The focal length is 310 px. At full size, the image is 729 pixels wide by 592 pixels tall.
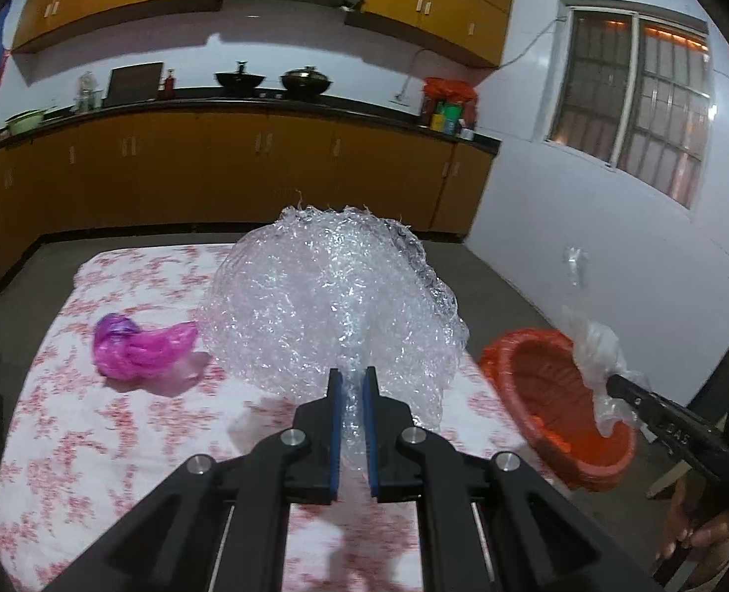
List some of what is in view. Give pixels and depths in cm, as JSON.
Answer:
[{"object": "white wall", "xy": [602, 258], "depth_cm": 124.3}, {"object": "flowered table", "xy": [106, 426], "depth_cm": 18.0}, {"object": "crumpled pink bag", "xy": [136, 352], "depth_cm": 21.5}, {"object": "basket", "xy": [542, 372], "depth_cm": 47.9}]

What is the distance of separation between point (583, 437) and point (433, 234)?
6.385 ft

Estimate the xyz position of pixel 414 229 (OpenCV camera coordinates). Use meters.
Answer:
(0.348, -0.460, 2.068)

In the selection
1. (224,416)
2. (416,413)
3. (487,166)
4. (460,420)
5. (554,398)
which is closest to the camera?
(416,413)

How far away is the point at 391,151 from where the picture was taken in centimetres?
167.4

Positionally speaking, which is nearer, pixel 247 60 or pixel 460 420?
pixel 460 420

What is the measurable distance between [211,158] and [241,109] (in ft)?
1.011

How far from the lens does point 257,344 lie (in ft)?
0.421

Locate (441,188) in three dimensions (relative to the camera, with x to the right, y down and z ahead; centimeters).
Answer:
(52.8, -73.1, 194.1)

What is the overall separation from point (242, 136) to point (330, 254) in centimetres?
158.1

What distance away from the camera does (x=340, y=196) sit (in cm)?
175.0

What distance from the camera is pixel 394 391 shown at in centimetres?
13.7

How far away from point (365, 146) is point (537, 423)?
5.289 ft

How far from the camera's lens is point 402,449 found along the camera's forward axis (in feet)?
0.241

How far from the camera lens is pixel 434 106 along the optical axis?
196.5cm

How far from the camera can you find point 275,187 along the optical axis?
158.1 cm

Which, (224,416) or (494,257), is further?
(494,257)

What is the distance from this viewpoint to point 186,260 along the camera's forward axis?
16.84 inches
